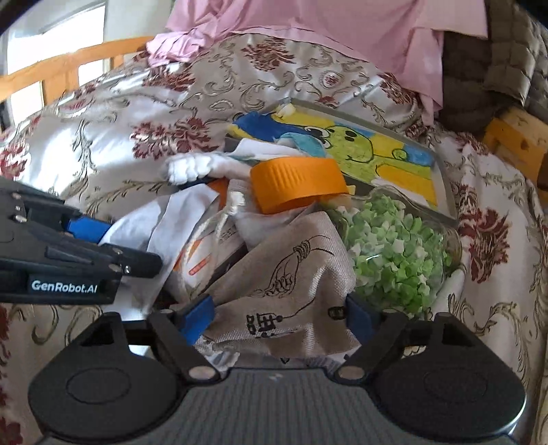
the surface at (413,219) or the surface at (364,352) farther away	the surface at (413,219)
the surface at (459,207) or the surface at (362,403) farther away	the surface at (459,207)
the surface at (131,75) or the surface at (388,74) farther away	the surface at (388,74)
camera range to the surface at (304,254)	14 centimeters
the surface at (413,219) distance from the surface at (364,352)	22 centimeters
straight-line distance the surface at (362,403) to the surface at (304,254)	10 centimeters
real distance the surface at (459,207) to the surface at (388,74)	51 centimeters
